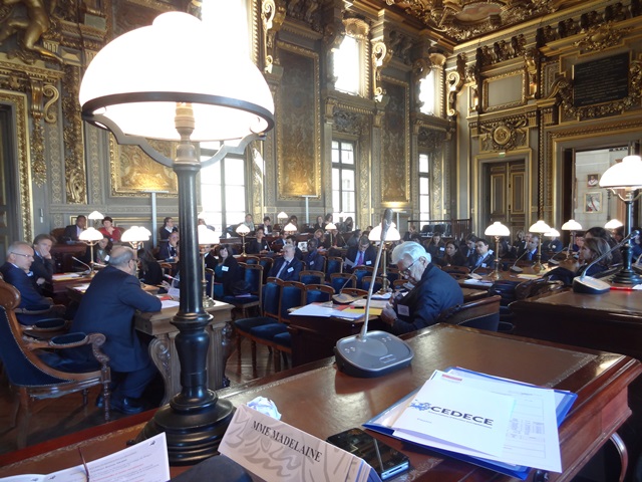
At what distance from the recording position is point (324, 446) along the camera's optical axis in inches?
25.2

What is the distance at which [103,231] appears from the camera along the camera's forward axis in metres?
7.97

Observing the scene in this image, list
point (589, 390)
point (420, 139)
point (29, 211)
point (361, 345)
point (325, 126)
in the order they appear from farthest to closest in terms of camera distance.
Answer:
point (420, 139)
point (325, 126)
point (29, 211)
point (361, 345)
point (589, 390)

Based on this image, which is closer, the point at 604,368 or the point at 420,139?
the point at 604,368

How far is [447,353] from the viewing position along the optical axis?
1309 mm

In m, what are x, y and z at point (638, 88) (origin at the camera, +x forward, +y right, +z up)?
(11.23, 8.15, 3.90)

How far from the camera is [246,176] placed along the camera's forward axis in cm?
1089

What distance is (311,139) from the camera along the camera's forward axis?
11578 millimetres

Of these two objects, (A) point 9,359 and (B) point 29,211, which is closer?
(A) point 9,359

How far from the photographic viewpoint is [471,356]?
1267 millimetres

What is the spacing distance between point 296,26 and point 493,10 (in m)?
6.38

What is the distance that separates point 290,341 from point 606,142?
472 inches

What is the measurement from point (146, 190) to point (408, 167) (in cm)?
832

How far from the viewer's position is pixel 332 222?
1105 cm

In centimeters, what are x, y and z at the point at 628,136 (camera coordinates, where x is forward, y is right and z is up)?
(1145, 805, 274)

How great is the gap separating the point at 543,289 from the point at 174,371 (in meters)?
2.69

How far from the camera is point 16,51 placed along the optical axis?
751cm

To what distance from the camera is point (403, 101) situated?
1417cm

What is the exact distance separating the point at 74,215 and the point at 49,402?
584 centimetres

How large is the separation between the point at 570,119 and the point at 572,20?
2760mm

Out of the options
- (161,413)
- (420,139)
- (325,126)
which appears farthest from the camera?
(420,139)

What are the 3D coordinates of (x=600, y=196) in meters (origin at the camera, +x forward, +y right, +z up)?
(12.69, 8.10, 1.29)
